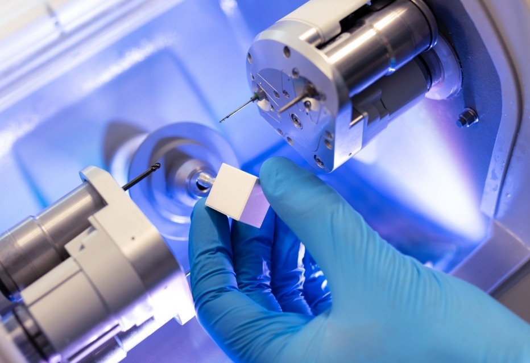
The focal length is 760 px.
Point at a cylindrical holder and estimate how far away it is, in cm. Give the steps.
Pixel: (178, 176)
Endpoints: (158, 230), (196, 123)
Size in the image = √((196 − 158)² + (230 − 123)²) = 114 px
Actual size ≈ 5.2 cm
Depth = focal length × actual size ÷ size in the image = 760 × 5.2 ÷ 114 = 34.7 cm
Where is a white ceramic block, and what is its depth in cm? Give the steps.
Pixel: (238, 196)
Endpoints: (216, 176), (264, 218)
Size in the image = √((264 − 216)² + (218 − 176)²) = 64 px
Actual size ≈ 2.6 cm
Depth = focal length × actual size ÷ size in the image = 760 × 2.6 ÷ 64 = 30.9 cm
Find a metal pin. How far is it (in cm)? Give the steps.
Pixel: (252, 99)
Endpoints: (219, 122), (264, 91)
Size in the image = √((264 − 219)² + (122 − 91)²) = 55 px
Actual size ≈ 2.2 cm
Depth = focal length × actual size ÷ size in the image = 760 × 2.2 ÷ 55 = 30.4 cm
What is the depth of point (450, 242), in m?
0.363
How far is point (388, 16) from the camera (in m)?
0.281
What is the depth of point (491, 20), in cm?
27.7
